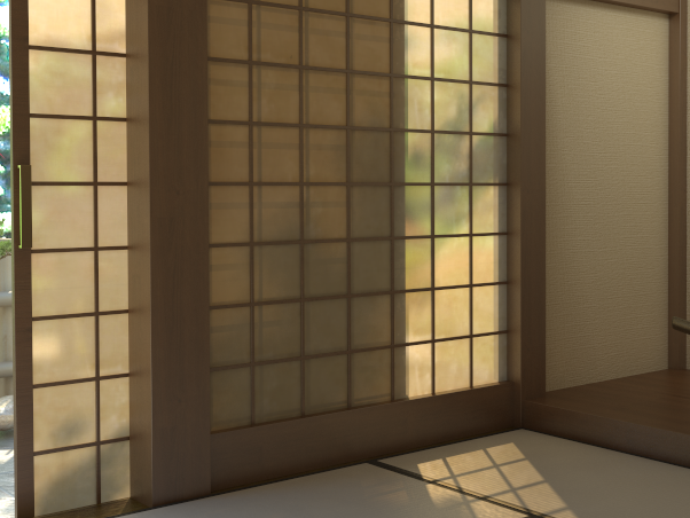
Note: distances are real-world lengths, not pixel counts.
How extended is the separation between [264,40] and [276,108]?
0.28 meters

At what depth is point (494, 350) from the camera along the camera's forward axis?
5140mm

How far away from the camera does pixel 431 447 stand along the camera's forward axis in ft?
15.6

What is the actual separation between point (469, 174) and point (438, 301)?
646 millimetres

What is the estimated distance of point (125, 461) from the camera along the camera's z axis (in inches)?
159

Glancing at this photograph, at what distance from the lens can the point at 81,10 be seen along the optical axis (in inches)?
151

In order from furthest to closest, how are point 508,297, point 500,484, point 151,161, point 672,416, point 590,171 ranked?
point 590,171, point 508,297, point 672,416, point 500,484, point 151,161

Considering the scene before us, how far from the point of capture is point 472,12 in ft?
16.2

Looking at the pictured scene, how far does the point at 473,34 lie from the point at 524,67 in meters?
0.31

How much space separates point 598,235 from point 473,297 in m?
0.99

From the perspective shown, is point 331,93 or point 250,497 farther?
point 331,93

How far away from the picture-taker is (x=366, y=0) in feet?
14.9

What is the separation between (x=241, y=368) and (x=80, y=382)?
0.66 meters

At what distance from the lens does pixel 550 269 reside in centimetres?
535

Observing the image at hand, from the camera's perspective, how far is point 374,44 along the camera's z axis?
180 inches

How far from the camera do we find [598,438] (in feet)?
15.7

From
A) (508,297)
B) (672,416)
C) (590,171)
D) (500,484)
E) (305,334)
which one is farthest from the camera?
(590,171)

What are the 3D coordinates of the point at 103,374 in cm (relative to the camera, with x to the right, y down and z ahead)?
(-93, 44, 397)

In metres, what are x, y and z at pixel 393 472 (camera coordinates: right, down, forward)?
(0.21, 0.90, 4.32)

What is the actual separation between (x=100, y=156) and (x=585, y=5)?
2.88 meters

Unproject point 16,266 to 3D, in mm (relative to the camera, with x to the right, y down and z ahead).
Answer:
(-1194, 26, 3719)

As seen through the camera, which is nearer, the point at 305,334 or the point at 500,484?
the point at 500,484

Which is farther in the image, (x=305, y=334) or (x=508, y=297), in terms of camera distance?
(x=508, y=297)
